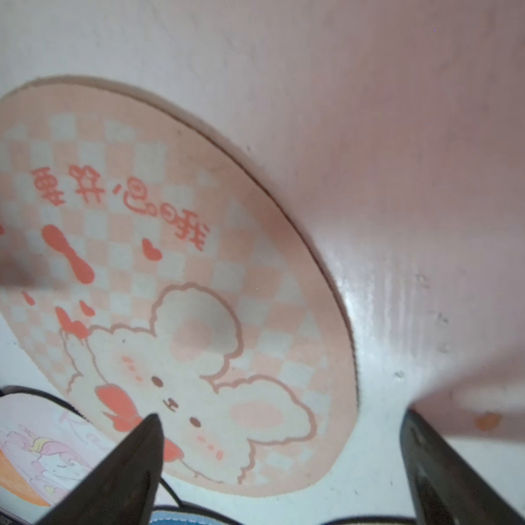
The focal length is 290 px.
the bunny coaster at (162, 292) offset from gripper (L/R)	left by 2 inches
